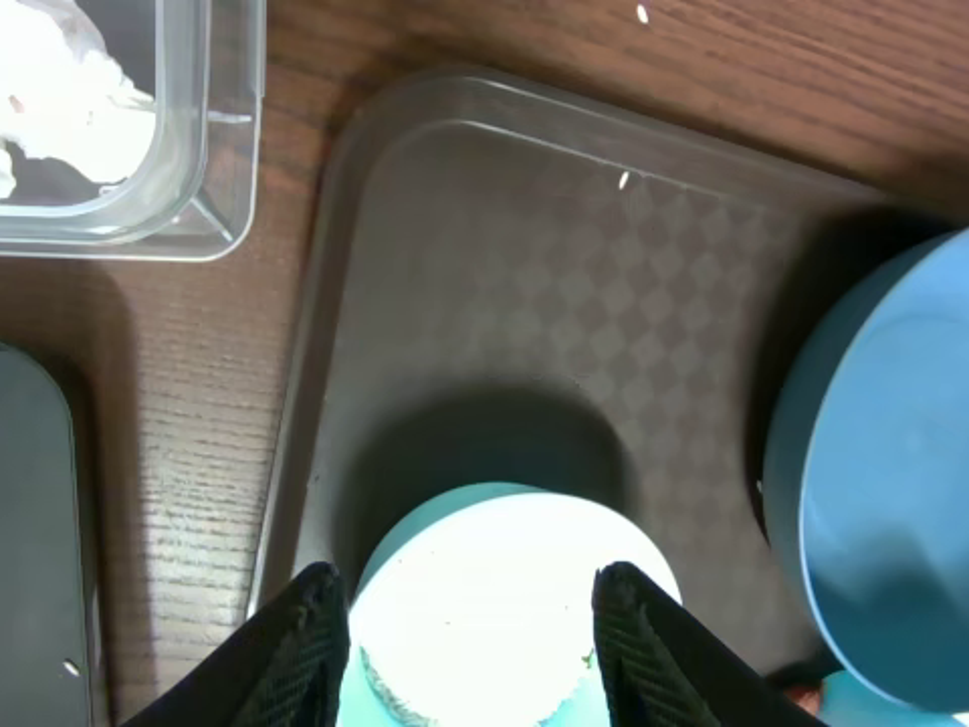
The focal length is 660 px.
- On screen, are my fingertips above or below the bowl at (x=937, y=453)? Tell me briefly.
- In the photo, the fingertips are below the bowl at (x=937, y=453).
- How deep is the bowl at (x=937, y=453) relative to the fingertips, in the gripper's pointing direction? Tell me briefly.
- About 180 millimetres along the axis.
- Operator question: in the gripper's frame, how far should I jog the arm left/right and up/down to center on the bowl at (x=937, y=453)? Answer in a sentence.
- The gripper should go 218 millimetres to the right and 96 millimetres down.
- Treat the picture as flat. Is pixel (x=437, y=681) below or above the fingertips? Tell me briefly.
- In the picture, pixel (x=437, y=681) is below the fingertips.
